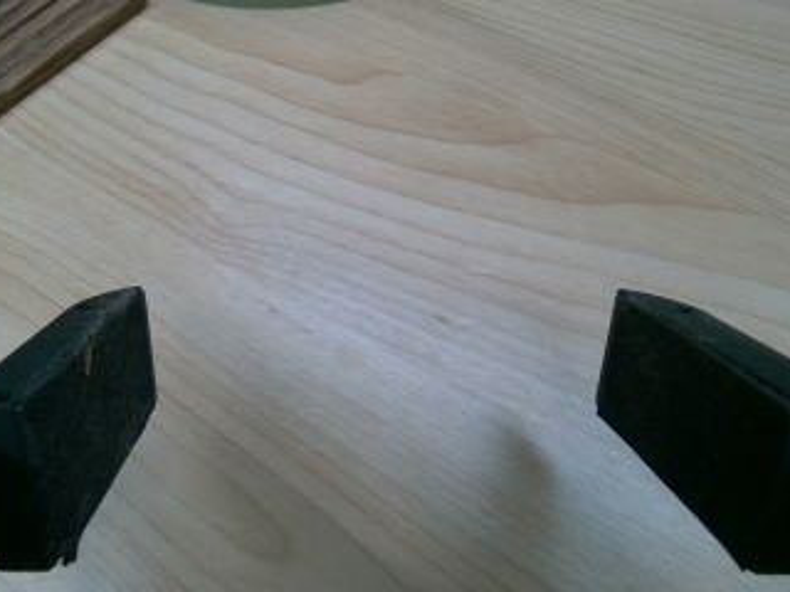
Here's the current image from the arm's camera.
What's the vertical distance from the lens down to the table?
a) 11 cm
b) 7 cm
a
